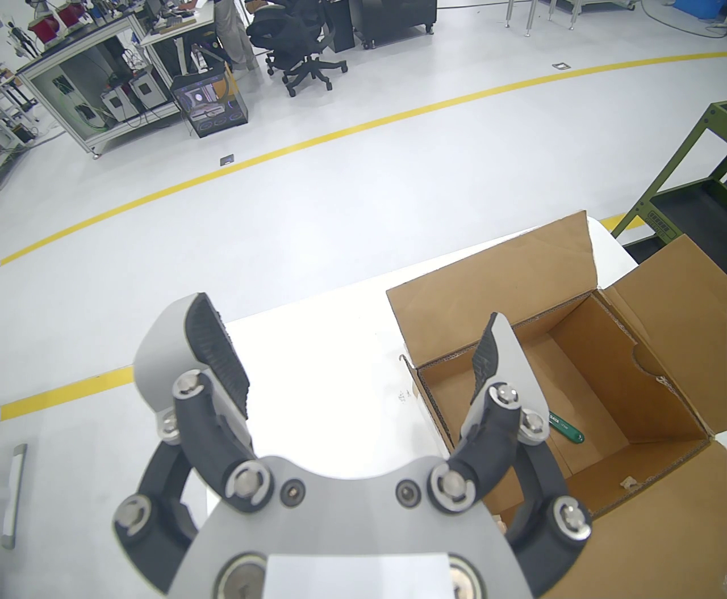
**Along the viewing direction, how far away is the point at <148, 140>?**
roughly 2.49 m

**How far back from the lens is the point at <529, 104>?**
roughly 1.95 m

**Find the distance between the point at <398, 227> and the camera.**
roughly 1.53 m

**How far is the point at <593, 62> from me, looking through this camera?**
roughly 2.17 m

